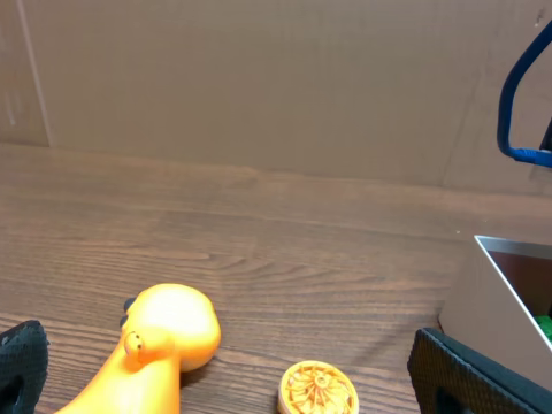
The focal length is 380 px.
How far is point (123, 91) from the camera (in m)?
0.59
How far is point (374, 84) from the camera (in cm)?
52.8
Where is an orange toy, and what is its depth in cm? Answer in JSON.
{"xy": [169, 337], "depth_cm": 23.2}
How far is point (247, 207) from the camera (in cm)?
50.6
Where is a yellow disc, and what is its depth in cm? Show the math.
Position in the image: (315, 386)
Endpoints: (280, 387), (353, 387)
Size in pixels = 353 - 280 = 73 px
Physical size ~ 5.0 cm
Depth = focal length * physical size / size in pixels = 380 * 5.0 / 73 = 26.0 cm
